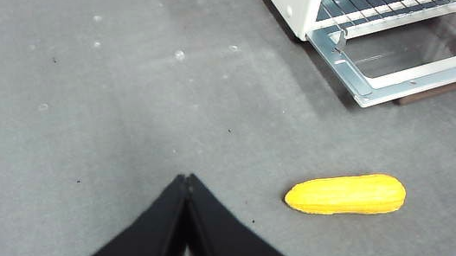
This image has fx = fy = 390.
* **dark grey table in frame:** Y
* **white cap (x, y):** Not visible
* **the corn cob width:** 4.4 cm
